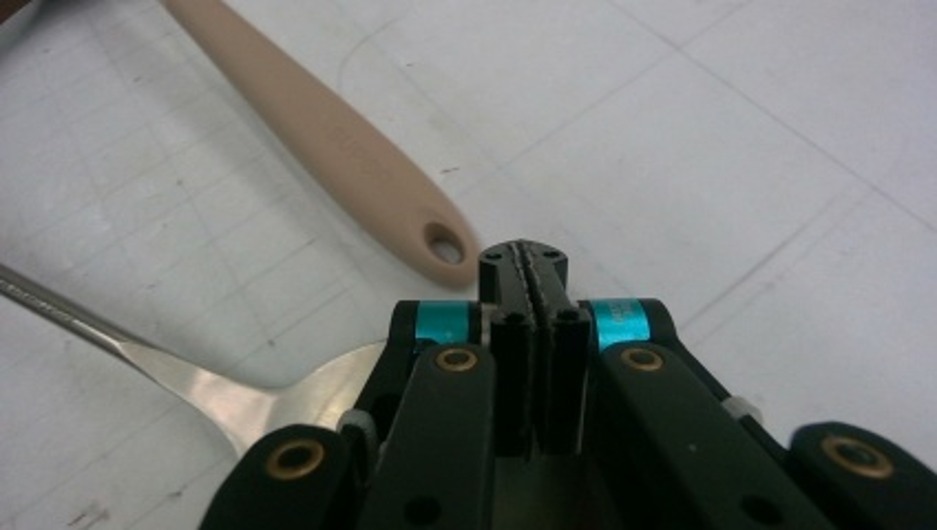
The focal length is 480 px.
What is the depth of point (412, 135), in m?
0.153
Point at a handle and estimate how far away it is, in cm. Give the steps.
Position in the image: (359, 166)
Endpoints: (299, 159), (349, 109)
Span in pixels = sqrt((349 - 299)^2 + (159 - 109)^2) = 71 px
Physical span ≈ 2.0 cm
Distance from the camera = focal length * physical span / span in pixels = 480 * 2.0 / 71 = 13.5 cm
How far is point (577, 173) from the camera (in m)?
0.141
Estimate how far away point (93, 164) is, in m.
0.159
